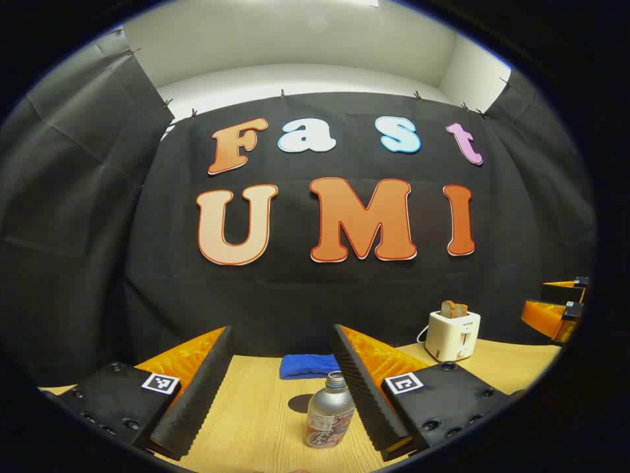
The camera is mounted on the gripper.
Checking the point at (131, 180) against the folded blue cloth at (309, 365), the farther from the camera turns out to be the point at (131, 180).
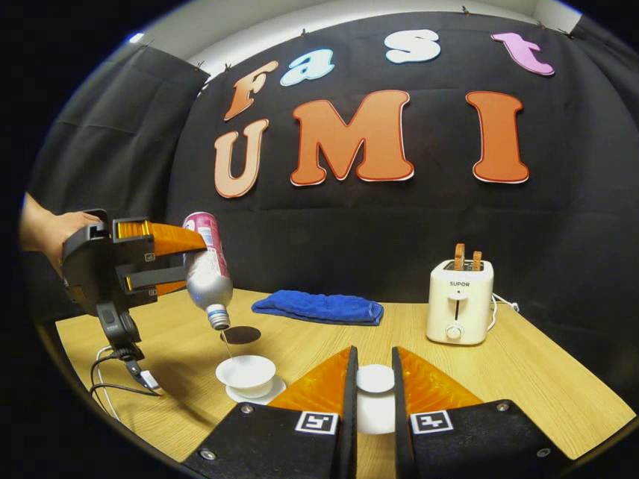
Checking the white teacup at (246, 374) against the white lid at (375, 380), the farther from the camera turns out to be the white teacup.
